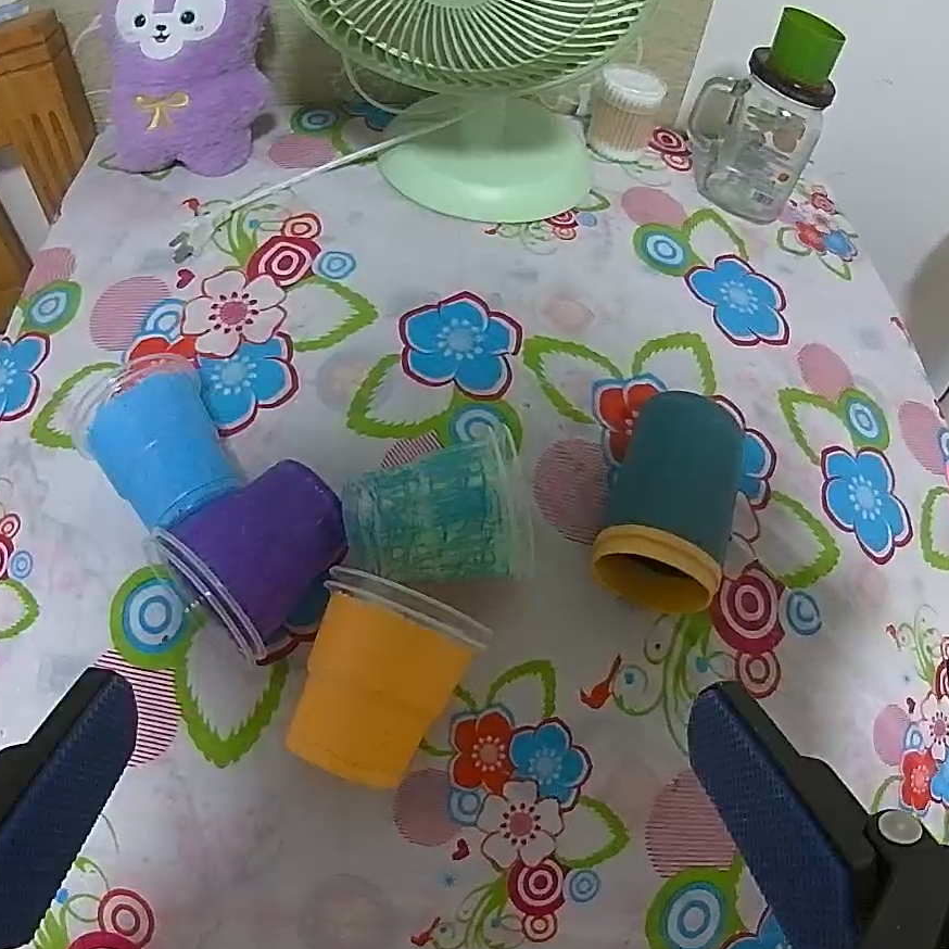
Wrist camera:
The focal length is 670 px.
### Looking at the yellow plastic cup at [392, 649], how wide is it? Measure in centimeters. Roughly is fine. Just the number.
6

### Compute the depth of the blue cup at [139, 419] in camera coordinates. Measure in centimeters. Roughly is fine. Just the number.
31

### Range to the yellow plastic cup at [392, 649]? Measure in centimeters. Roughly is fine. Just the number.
26

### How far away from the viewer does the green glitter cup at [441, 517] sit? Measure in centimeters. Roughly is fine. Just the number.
29

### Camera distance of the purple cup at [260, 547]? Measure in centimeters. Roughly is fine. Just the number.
28

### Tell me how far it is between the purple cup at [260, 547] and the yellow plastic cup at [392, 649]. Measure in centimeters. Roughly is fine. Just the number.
7

